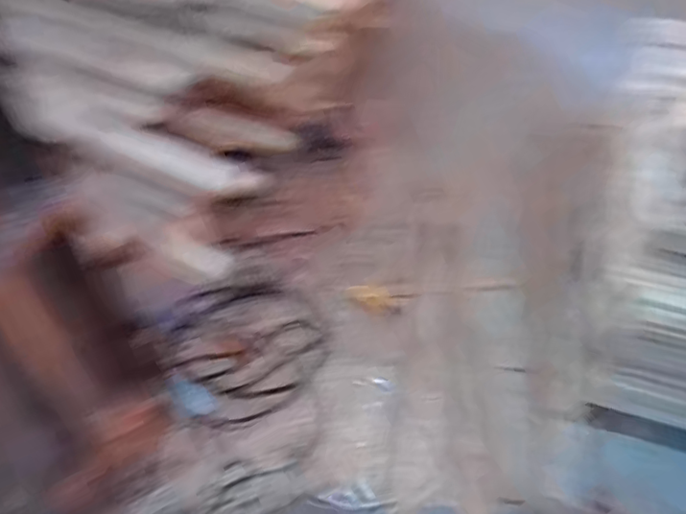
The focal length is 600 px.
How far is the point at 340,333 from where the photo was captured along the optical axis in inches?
61.29

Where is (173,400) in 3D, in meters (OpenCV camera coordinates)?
(-0.383, 0.324, 1.347)

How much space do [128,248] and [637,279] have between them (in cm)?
108.3

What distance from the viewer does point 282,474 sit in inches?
51.98

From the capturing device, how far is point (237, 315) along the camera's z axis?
61.51 inches

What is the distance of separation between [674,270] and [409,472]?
70.5 centimetres

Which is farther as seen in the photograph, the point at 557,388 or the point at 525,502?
the point at 557,388

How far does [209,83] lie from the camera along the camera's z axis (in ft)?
4.312

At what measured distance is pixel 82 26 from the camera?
4.121 feet

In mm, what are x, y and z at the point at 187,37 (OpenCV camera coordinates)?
(-344, -486, 1323)

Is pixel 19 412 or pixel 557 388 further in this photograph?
pixel 557 388

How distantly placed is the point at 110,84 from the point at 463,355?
1.087 m

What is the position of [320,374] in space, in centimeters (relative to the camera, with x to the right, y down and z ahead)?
(-5.4, 28.7, 146.1)

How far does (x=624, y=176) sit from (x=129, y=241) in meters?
1.117

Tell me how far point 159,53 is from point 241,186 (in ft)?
1.168

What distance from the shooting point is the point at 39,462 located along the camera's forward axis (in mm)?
1159

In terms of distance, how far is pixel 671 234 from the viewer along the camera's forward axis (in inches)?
48.29

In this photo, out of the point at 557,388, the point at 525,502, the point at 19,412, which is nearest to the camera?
the point at 19,412

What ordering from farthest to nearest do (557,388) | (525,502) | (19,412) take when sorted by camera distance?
(557,388)
(525,502)
(19,412)

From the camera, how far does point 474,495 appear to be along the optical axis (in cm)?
129.8

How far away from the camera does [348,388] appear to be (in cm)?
144.1

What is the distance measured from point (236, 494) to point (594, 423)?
84.8 centimetres

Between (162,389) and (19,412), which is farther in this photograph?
(162,389)
